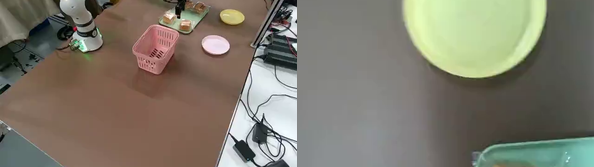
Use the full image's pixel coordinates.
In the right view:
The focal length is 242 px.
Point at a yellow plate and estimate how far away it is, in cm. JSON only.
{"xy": [474, 17], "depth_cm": 32.9}
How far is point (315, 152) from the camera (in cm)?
34.3
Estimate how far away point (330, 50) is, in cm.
32.9
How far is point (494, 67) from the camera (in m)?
0.328
